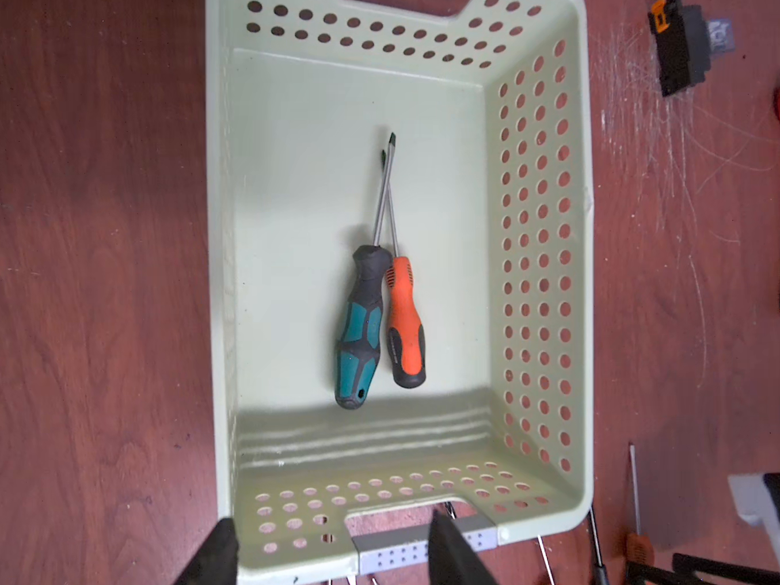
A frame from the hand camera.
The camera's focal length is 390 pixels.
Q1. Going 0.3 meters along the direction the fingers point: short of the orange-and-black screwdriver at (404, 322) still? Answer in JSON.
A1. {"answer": false}

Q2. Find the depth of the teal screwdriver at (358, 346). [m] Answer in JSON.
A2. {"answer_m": 0.243}

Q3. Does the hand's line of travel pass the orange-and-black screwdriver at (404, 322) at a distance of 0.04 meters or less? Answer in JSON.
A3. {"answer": false}

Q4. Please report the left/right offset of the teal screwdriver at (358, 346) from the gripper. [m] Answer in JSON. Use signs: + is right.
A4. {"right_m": 0.013}

